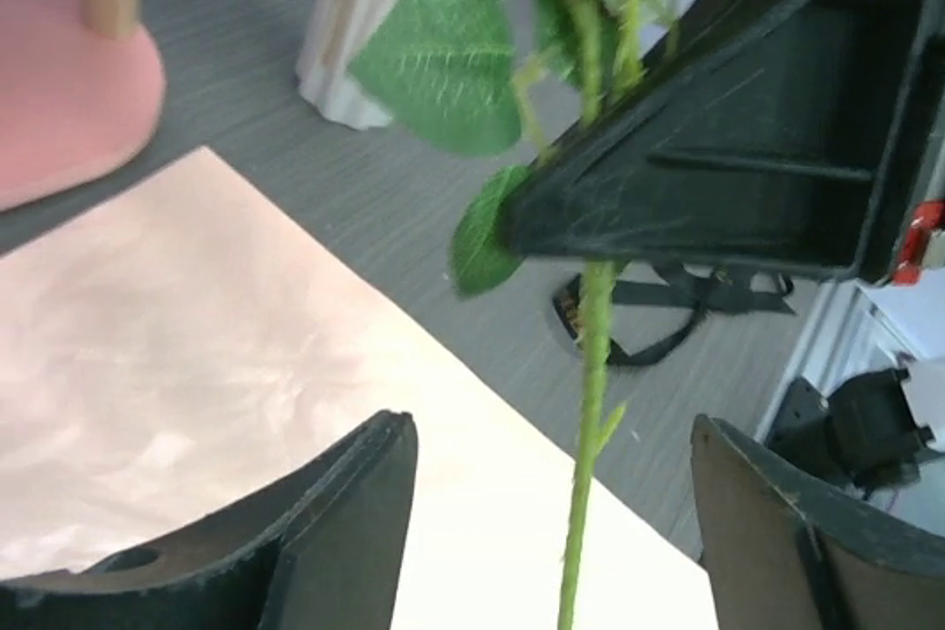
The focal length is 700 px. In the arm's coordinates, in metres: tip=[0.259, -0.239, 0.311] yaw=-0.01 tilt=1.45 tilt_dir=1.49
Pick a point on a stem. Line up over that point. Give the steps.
Stem: at (599, 273)
Spot straight below the gripper: (282, 627)
Error right in the picture ≈ 0.009 m
Error up in the picture ≈ 0.038 m
Picture right, in the arm's axes = (cos(yaw), sin(yaw)) = (cos(-0.01), sin(-0.01)) = (1.000, -0.010)
Picture up, in the arm's axes = (-sin(yaw), cos(yaw)) = (0.010, 1.000)
Move = error right · picture right + error up · picture up = 0.009 · (1.000, -0.010) + 0.038 · (0.010, 1.000) = (0.009, 0.038) m
Goal = tip + move = (0.259, -0.239) + (0.009, 0.038) = (0.268, -0.201) m
Length of the move = √(0.009² + 0.038²) = 0.039 m
Already lined up (within 0.02 m)? 0.039 ≥ 0.02, so no
